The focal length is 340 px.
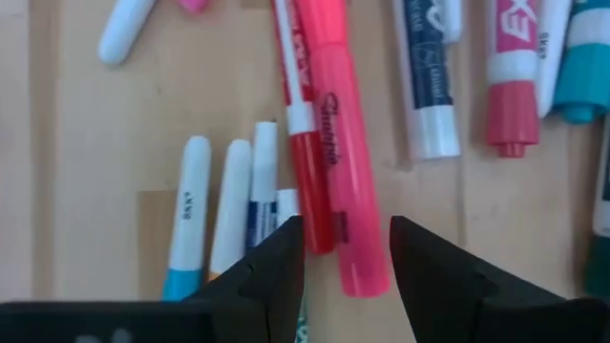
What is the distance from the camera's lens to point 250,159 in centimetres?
13.4

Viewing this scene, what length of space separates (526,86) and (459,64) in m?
0.027

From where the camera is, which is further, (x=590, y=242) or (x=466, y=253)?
(x=590, y=242)

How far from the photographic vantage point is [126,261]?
0.140 meters

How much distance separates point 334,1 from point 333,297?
11.4cm

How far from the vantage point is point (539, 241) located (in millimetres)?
136

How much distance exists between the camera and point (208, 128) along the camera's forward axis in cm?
14.0

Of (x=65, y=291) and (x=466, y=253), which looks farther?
(x=65, y=291)

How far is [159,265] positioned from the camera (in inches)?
5.48

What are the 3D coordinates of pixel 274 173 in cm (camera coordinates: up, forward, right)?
(-0.1, 13.2, -1.2)

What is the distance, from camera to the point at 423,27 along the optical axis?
12.3 centimetres

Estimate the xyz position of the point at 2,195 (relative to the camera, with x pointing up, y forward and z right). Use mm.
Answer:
(-10, 141, -123)

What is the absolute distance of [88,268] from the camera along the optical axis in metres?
0.140

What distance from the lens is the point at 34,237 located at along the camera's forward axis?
5.54 inches

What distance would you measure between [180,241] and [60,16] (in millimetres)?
106

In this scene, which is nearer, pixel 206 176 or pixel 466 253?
pixel 466 253

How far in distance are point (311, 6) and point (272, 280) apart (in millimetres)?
102

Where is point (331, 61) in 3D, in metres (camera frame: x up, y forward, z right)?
(0.040, 0.124, 0.010)

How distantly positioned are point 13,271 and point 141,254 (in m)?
0.053

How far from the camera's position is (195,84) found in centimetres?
14.0
